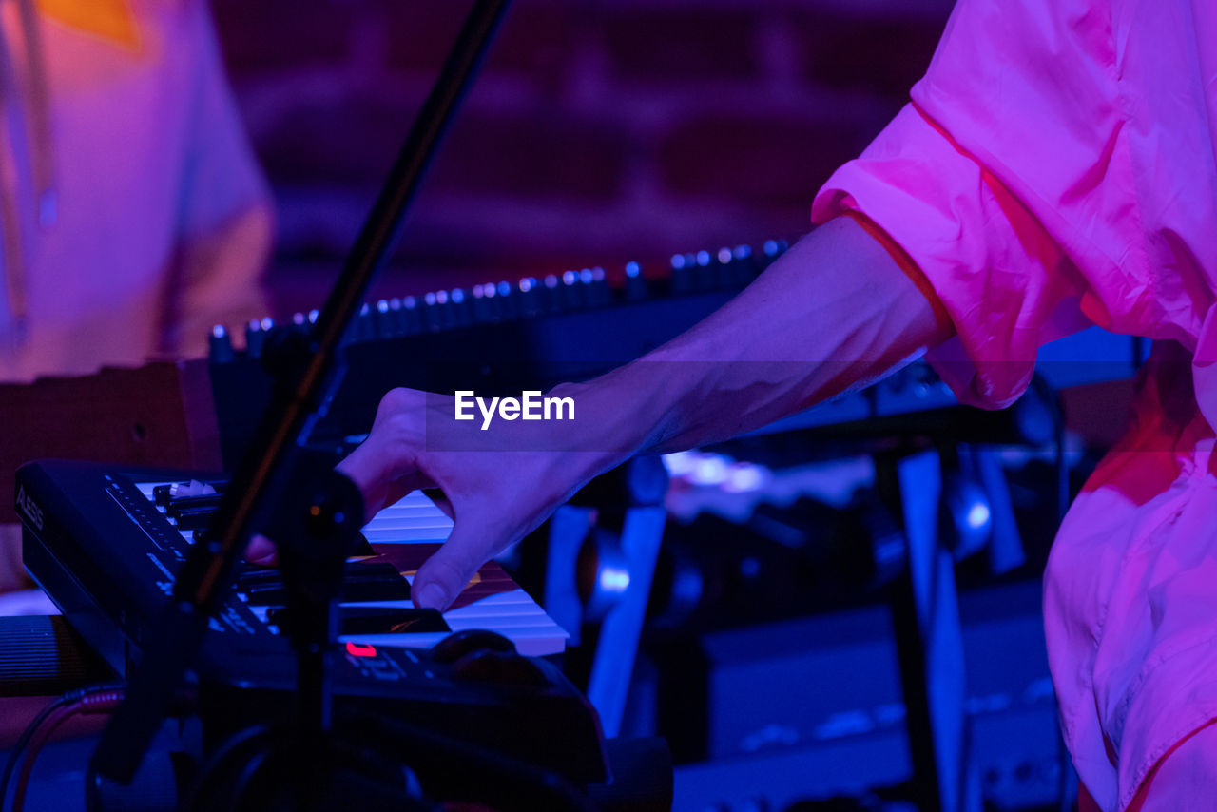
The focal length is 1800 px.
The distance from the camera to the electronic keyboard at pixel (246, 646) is 35 inches.
